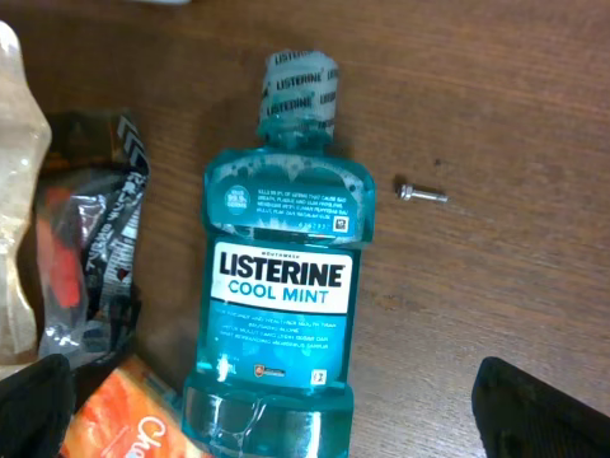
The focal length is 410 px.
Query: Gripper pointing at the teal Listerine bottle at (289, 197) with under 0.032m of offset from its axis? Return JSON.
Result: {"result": true}
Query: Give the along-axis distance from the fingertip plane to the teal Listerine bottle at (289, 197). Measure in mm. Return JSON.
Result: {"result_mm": 82}
